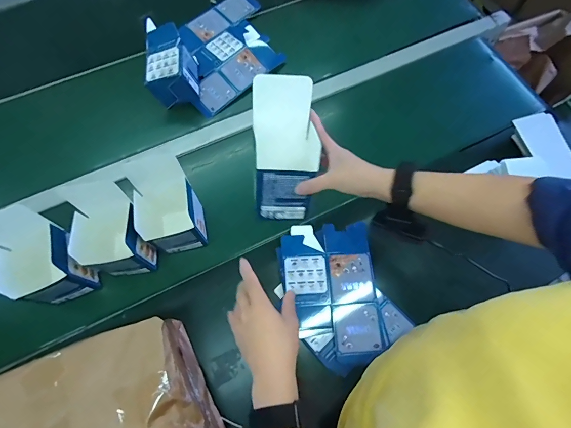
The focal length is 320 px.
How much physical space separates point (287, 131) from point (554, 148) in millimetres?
530

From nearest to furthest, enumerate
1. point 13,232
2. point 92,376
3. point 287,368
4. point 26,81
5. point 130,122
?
point 287,368 < point 92,376 < point 13,232 < point 26,81 < point 130,122

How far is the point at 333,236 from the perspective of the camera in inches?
23.65

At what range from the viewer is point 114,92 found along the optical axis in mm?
940

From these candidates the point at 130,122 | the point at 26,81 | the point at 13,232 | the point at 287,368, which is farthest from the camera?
the point at 130,122

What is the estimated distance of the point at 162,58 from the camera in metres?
0.635

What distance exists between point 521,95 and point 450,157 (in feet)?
0.739

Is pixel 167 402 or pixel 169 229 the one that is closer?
pixel 167 402

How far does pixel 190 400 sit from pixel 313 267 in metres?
0.275

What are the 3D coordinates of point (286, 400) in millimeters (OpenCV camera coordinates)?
(1, 190, 329)

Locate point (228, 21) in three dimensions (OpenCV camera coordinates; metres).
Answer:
(-0.133, -0.451, 0.760)

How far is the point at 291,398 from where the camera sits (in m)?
0.331

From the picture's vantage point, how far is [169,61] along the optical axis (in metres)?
0.628

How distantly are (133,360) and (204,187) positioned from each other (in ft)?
1.156

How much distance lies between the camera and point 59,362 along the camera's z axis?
1.455ft

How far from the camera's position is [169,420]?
425 mm

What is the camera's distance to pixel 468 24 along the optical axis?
0.779 metres

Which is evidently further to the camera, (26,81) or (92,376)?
(26,81)

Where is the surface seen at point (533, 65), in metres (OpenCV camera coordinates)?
(0.837, -0.503, 1.094)

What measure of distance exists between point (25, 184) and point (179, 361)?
30.24 inches

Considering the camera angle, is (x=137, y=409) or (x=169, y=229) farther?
(x=169, y=229)

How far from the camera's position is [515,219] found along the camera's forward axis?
14.28 inches

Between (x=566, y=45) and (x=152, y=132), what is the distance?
4.576 ft
